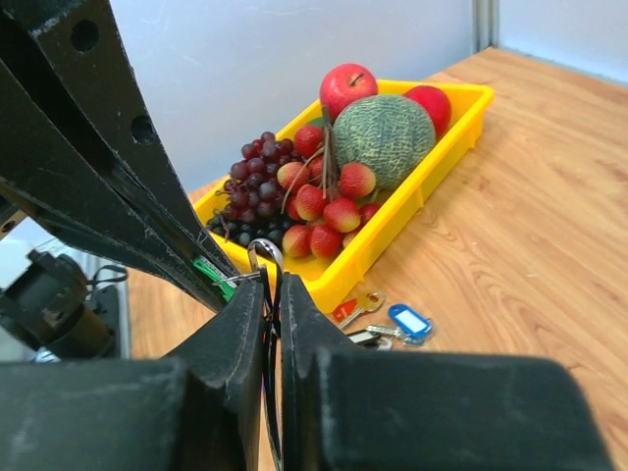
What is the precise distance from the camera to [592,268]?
0.404 meters

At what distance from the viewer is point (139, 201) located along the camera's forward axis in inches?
5.17

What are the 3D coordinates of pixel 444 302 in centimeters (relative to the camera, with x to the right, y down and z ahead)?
(12.3, 6.4, 41.7)

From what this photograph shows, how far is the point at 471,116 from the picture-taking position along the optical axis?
1.698 ft

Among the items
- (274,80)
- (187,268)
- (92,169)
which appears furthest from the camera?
(274,80)

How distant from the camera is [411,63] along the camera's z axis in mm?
772

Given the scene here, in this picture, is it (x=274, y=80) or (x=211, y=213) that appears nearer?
(x=211, y=213)

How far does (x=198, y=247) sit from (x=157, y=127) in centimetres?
57.9

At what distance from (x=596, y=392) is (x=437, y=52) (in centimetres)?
63.2

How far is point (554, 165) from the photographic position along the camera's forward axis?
0.511 meters

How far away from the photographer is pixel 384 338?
0.403 m

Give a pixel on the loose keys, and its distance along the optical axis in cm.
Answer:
(408,320), 40.6 cm

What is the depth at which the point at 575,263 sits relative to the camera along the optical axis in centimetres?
41.2

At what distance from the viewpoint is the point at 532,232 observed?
451mm

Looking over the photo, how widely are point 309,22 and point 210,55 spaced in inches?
6.52

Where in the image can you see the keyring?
(265, 253)

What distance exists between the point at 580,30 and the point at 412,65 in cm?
24.7

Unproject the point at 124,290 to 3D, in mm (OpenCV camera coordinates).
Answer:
(-258, 75, 550)

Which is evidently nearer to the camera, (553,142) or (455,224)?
(455,224)
